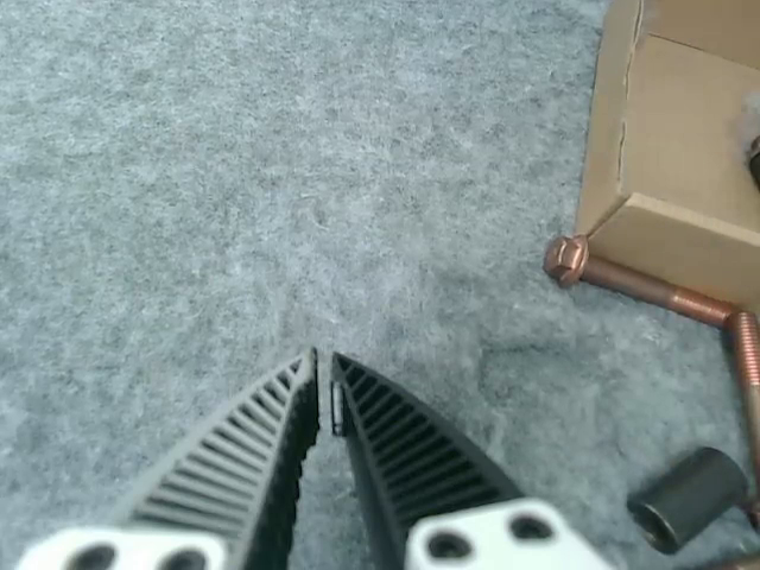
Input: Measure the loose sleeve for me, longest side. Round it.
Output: About 0.04 m
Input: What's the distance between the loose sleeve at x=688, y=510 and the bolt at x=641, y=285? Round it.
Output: About 0.08 m
